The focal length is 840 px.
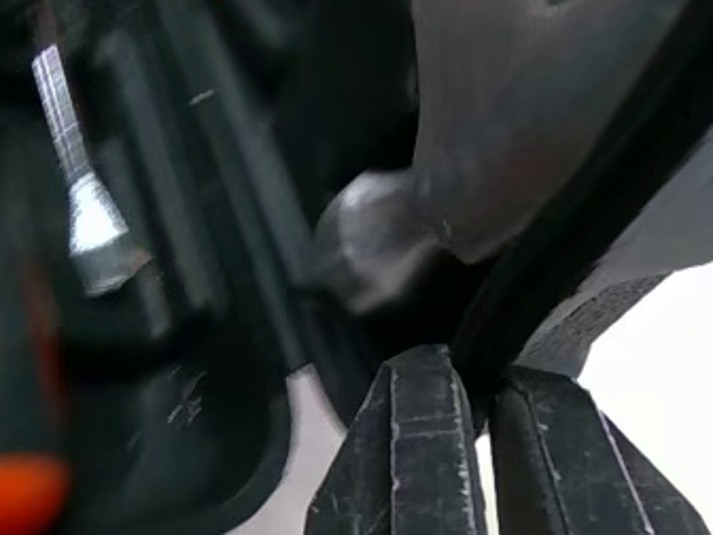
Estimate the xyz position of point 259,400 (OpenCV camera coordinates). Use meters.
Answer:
(-0.019, 0.026, 0.165)

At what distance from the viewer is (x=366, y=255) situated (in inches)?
5.11

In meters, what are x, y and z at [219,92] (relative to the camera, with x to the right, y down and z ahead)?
(-0.027, -0.035, 0.175)

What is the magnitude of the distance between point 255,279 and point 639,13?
98 millimetres

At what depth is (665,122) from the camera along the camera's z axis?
84 mm

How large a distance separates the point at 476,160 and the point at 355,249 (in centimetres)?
3.6

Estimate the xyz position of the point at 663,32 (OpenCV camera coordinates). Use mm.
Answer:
(30, -23, 82)

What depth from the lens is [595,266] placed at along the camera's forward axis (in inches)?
3.53

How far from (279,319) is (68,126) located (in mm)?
65

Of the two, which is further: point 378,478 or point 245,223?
point 245,223

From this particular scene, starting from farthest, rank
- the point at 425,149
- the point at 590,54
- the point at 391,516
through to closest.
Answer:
the point at 425,149 → the point at 590,54 → the point at 391,516

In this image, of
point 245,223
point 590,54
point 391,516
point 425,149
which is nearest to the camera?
point 391,516

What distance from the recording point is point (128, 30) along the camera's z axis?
0.188 m

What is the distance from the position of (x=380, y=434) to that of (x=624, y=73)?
45 mm

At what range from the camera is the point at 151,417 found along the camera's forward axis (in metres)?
0.167

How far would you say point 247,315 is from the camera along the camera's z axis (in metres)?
0.167

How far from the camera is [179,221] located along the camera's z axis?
0.568ft

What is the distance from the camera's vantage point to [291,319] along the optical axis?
0.157 metres

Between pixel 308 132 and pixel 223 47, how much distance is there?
0.110 feet

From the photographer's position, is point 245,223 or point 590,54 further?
point 245,223

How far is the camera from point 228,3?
172 mm

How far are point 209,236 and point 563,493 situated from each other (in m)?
0.116
